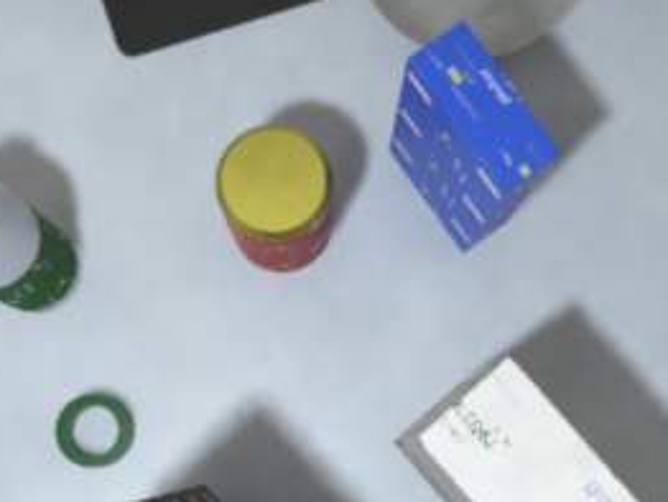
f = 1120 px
**What's the as-the-crow-flies distance from the surface at (131, 31) to the surface at (602, 408)?
A: 57 cm B: 40 cm**
B

**What's the distance from my viewpoint to the surface at (271, 401)?
A: 36 cm B: 73 cm C: 17 cm**
B

**which is nearer, the surface at (164, 39) or the surface at (546, 475)
A: the surface at (546, 475) B: the surface at (164, 39)**
A

**What is the Euclidean distance between the surface at (546, 475) and the surface at (44, 327)?
A: 37 cm B: 15 cm C: 23 cm**
A

**Find the distance between the surface at (164, 39) and the surface at (416, 21).
A: 17 cm B: 11 cm C: 26 cm**
A

**what depth is the surface at (131, 31) at
A: 76 cm B: 38 cm C: 26 cm D: 54 cm**
A

**Depth reading at the surface at (44, 327)?
A: 49 cm B: 32 cm C: 73 cm**
C

**Tell me how far into the scene the surface at (416, 21) sits, measured from the camera.
A: 76 cm B: 38 cm**
A

